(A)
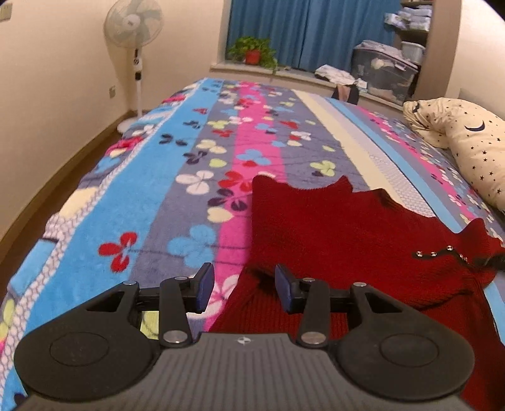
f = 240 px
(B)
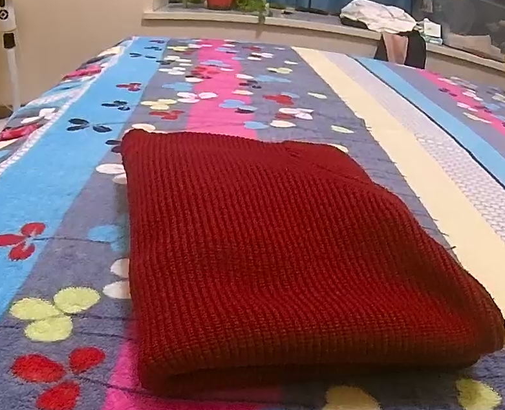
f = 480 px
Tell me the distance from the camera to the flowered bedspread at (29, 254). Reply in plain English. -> The range from the camera to the flowered bedspread at (29, 254) is 0.396 m.
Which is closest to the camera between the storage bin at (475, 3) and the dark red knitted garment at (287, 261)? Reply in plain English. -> Weighing the storage bin at (475, 3) against the dark red knitted garment at (287, 261) for camera distance, the nearer is the dark red knitted garment.
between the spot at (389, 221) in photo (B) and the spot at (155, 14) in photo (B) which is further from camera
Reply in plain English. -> Of the two, the spot at (389, 221) in photo (B) and the spot at (155, 14) in photo (B), the farther is the spot at (155, 14) in photo (B).
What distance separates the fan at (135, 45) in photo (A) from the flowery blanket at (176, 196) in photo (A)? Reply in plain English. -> The Euclidean distance from the fan at (135, 45) in photo (A) to the flowery blanket at (176, 196) in photo (A) measures 1.623 m.
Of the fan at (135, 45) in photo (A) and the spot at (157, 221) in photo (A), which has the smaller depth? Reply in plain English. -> Depth-wise, of the fan at (135, 45) in photo (A) and the spot at (157, 221) in photo (A), the nearer is the spot at (157, 221) in photo (A).
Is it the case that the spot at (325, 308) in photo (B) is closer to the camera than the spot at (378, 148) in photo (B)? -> Yes
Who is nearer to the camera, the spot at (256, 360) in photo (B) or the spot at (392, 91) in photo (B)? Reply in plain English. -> Comparing the spot at (256, 360) in photo (B) and the spot at (392, 91) in photo (B), the smaller distance from the camera belongs to the spot at (256, 360) in photo (B).
